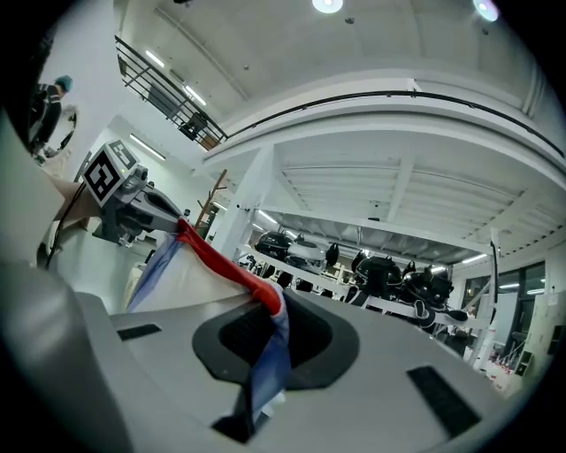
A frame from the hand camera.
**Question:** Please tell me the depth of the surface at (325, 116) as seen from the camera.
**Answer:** It's about 46.5 in away.

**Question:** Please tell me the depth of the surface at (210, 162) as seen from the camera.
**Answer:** It's about 103.1 in away.

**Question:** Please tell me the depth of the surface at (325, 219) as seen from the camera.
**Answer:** It's about 35.9 in away.

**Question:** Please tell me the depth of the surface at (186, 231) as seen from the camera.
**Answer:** It's about 7.7 in away.

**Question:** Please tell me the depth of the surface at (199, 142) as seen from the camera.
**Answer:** It's about 118.6 in away.

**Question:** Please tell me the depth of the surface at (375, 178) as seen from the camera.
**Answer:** It's about 65.2 in away.

